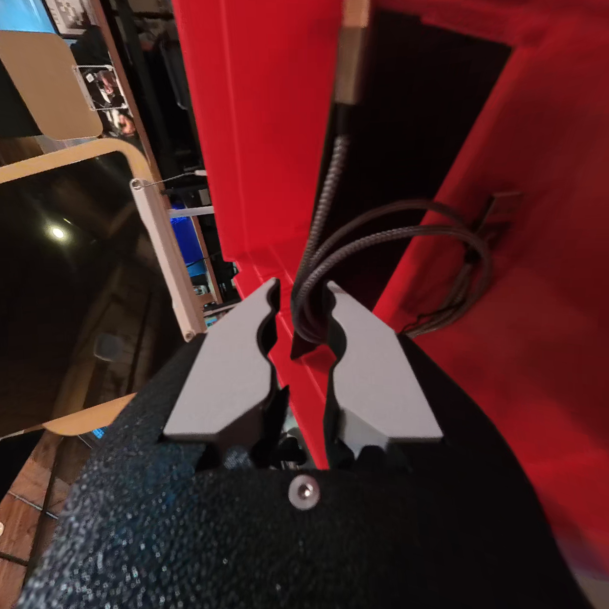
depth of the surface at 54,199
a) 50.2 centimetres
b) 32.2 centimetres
b)
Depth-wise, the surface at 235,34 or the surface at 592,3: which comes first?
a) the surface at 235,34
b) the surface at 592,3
b)
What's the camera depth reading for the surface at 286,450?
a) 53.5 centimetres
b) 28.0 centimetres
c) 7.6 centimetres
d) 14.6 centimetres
a)
